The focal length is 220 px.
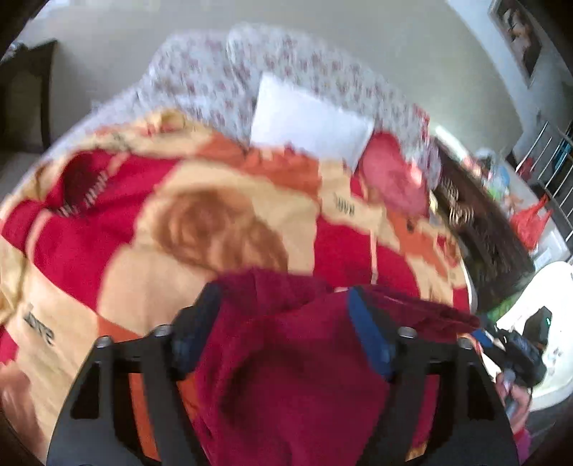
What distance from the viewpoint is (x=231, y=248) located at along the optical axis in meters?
0.265

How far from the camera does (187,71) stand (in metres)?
0.508

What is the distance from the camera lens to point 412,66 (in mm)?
782

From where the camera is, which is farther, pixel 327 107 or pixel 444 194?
pixel 444 194

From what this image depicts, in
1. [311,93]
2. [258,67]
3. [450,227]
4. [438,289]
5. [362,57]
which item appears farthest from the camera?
[450,227]

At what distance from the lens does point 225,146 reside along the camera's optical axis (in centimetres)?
38.2

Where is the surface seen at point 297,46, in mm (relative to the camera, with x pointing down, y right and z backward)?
(-624, 47, -535)

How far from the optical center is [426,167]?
2.858 ft

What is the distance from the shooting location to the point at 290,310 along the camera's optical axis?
0.656 feet

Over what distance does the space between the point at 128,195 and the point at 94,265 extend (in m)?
0.109

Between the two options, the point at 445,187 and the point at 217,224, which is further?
the point at 445,187

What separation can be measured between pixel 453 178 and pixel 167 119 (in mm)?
1375

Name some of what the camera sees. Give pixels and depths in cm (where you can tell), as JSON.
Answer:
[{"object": "white rectangular pillow", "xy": [308, 122], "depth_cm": 59.3}, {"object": "maroon garment", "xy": [297, 362]}]

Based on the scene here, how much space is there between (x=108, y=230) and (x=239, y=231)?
0.166 meters

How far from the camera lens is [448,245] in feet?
2.164

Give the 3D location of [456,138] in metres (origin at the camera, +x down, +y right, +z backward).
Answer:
(-0.694, 1.253, -1.117)

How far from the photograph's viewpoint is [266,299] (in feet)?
0.665

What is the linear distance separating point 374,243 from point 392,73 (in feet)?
3.429
